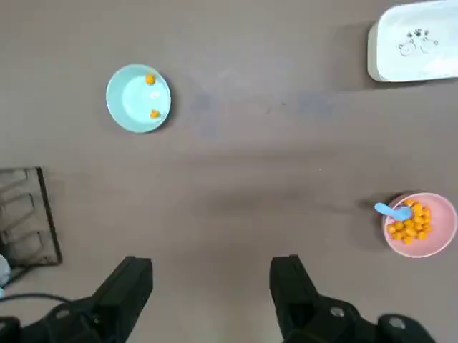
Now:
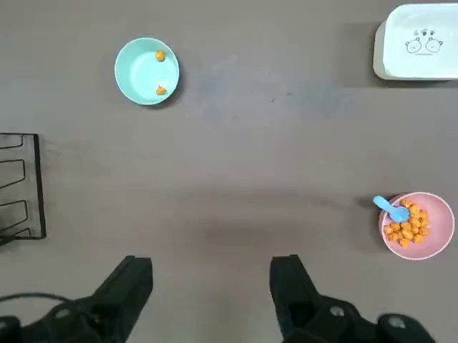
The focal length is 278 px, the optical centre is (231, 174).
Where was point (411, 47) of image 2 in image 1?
[405, 50]
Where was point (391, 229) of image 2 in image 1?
[394, 228]
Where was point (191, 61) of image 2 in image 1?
[181, 81]
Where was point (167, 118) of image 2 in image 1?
[164, 141]
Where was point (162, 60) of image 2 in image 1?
[152, 83]
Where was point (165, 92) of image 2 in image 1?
[159, 115]
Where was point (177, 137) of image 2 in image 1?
[176, 158]
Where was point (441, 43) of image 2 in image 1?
[436, 42]
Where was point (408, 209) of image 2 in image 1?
[411, 207]
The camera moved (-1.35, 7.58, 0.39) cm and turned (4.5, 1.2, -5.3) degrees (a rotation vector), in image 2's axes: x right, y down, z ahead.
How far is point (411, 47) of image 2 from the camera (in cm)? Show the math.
Match in image 1: (405, 50)
Lens distortion: small
Corrected for the turn = (405, 50) rotated by (-4.5, -1.2, 5.3) degrees = (401, 92)
Shift in y = 92 - 47 = 45 px
Pixels from centre = 92 - 174 = -82 px
Depth = (focal length · move down - pixels from centre · move ahead) / shift = (278 · 7.58 - (-82) · 0.39) / 45 = (2107.24 - (-31.98)) / 45 = 2139.22 / 45 = 47.5 cm
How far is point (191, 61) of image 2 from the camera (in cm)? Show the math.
Match in image 1: (181, 81)
Lens distortion: small
Corrected for the turn = (181, 81) rotated by (-4.5, -1.2, 5.3) degrees = (184, 100)
Shift in y = 100 - 61 = 39 px
Pixels from centre = 100 - 174 = -74 px
Depth = (focal length · move down - pixels from centre · move ahead) / shift = (278 · 7.58 - (-74) · 0.39) / 39 = (2107.24 - (-28.86)) / 39 = 2136.1 / 39 = 54.8 cm
